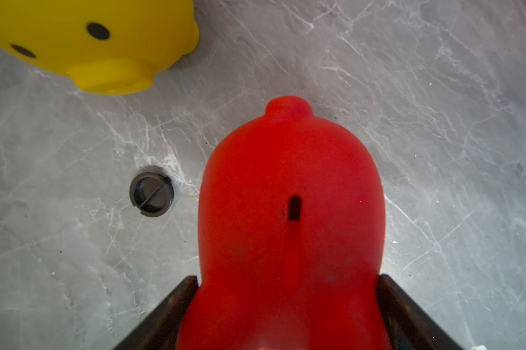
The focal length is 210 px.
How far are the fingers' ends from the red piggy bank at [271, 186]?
Approximately 5 centimetres.

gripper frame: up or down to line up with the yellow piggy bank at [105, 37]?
Up.

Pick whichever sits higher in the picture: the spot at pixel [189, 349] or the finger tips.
The finger tips.

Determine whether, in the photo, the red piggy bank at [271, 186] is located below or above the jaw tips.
Above.

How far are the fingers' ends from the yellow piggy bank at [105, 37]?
Approximately 13 centimetres.

